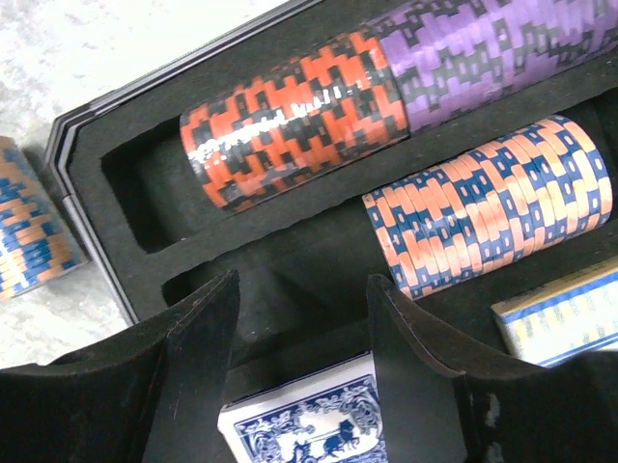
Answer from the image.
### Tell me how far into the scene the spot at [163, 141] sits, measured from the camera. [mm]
163 mm

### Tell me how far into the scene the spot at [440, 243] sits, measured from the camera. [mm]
125 mm

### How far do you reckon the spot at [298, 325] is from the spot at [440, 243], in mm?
70 mm

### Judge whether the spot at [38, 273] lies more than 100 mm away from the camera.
Yes

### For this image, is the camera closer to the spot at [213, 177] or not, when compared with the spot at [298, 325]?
Yes

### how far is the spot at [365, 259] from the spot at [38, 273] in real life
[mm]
139 mm

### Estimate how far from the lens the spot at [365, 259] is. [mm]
167 mm

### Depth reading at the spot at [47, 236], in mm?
186 mm

